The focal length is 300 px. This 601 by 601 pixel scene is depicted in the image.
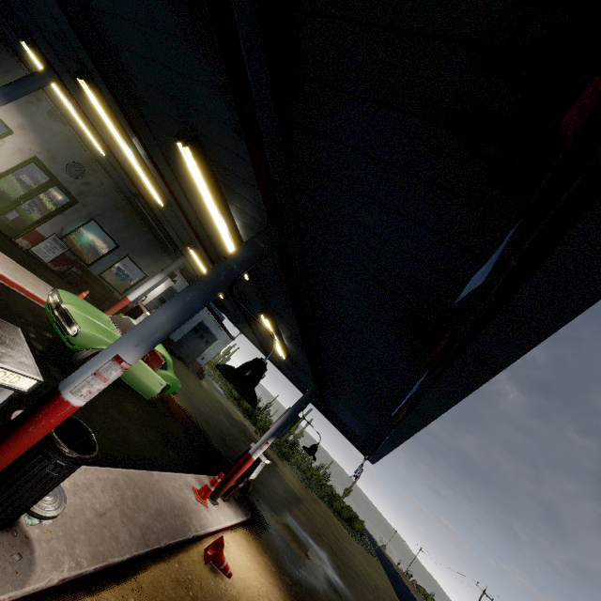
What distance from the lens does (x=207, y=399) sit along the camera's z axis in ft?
69.7

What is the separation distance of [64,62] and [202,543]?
10317 millimetres

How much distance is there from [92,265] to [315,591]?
14.9 meters

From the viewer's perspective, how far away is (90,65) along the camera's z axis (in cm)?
509

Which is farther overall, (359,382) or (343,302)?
(359,382)

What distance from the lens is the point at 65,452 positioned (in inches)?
114

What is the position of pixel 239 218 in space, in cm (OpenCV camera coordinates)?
(-94, -128, 467)

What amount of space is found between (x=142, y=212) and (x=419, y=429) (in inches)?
544

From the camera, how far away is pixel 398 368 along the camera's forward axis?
13.1 feet

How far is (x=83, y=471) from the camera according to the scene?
442cm

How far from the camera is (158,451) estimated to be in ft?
25.1

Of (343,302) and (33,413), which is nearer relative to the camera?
(33,413)

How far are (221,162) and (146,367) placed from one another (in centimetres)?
691

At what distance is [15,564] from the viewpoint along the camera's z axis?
108 inches

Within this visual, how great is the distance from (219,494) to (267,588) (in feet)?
7.27

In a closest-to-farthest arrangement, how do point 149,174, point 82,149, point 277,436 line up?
point 149,174, point 277,436, point 82,149

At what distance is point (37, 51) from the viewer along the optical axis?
288 inches

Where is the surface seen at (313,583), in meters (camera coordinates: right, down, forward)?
(0.41, 9.22, 9.79)

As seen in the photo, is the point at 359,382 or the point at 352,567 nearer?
the point at 359,382

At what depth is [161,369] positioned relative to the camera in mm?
9695

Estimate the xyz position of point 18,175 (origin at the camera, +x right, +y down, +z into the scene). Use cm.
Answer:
(-937, -416, 998)

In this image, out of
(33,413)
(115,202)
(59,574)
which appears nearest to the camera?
(33,413)

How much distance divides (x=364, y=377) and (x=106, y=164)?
40.0 ft
